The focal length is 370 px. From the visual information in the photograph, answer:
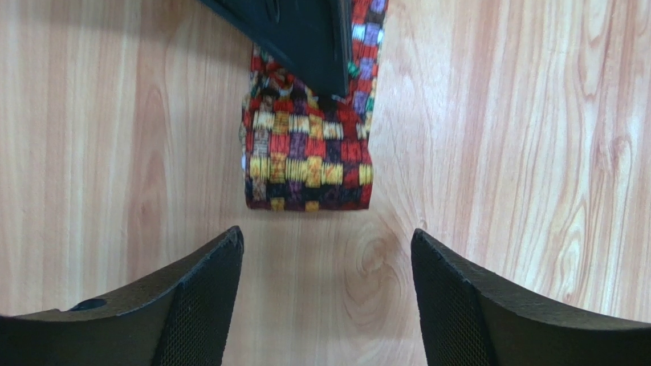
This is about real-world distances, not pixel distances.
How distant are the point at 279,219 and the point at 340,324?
2.14 inches

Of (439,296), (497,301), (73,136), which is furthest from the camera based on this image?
(73,136)

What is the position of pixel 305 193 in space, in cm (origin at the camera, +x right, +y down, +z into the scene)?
(-0.7, 0.4, 13.6)

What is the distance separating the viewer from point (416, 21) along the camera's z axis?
16.2cm

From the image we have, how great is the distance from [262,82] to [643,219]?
0.182 metres

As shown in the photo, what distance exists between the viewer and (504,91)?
6.46 inches

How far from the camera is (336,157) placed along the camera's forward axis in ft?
0.443

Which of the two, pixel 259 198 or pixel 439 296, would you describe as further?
pixel 259 198

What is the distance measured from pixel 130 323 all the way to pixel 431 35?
0.508ft

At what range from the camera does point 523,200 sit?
16.5 cm

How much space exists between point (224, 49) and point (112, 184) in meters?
0.075

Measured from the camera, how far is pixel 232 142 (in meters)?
0.160

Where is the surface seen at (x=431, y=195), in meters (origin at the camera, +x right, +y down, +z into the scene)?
(0.047, 0.006, 0.164)

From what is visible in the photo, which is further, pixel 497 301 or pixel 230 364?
pixel 230 364

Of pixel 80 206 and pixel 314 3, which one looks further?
pixel 80 206

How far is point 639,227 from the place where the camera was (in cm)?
16.8

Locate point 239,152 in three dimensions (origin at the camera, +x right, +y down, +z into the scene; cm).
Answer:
(-3.7, -1.3, 16.0)

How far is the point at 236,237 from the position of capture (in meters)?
0.139

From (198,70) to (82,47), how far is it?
49 millimetres

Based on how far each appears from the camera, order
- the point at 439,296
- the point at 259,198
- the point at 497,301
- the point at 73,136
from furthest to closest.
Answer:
the point at 73,136 → the point at 259,198 → the point at 439,296 → the point at 497,301

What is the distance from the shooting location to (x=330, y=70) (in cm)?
13.7

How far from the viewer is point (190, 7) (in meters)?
0.158

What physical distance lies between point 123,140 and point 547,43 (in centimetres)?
19.0
